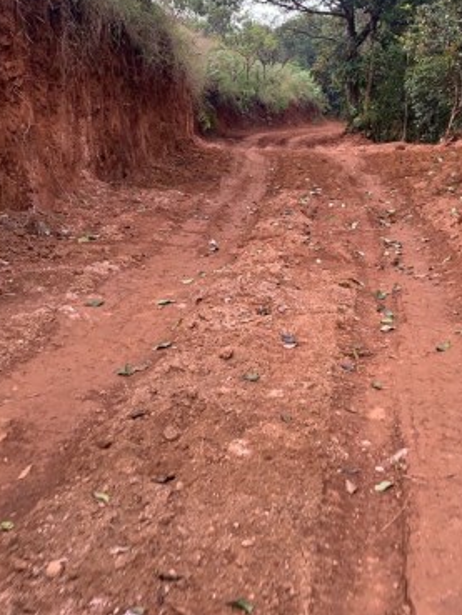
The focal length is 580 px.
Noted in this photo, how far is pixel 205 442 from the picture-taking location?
2.94 metres

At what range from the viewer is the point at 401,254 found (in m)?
6.01

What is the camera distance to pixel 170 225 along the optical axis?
7322mm

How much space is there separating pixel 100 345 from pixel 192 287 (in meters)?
1.30

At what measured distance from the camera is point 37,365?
389 centimetres

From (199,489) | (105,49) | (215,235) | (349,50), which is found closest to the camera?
(199,489)

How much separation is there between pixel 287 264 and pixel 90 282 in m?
1.80

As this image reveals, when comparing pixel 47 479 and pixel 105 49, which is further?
pixel 105 49

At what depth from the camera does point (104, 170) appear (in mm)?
8987

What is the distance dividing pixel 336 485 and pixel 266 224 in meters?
4.84

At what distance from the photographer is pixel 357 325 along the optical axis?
4.25 meters

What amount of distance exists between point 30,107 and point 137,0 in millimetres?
3602

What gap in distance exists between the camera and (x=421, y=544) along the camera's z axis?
2247 millimetres

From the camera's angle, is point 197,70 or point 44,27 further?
point 197,70

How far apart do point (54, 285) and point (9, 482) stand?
2.74m

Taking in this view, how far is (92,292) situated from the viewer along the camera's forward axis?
5169 mm

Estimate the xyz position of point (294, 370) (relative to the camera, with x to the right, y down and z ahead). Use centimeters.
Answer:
(39, 39, 356)

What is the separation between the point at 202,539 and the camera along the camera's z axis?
2.36 m

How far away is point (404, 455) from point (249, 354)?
131 centimetres

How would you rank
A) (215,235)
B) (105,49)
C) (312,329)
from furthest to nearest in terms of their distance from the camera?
(105,49)
(215,235)
(312,329)

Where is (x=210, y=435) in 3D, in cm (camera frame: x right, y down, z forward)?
(-10, 66, 299)

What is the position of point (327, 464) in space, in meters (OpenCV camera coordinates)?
(0.46, 0.75, 2.73)
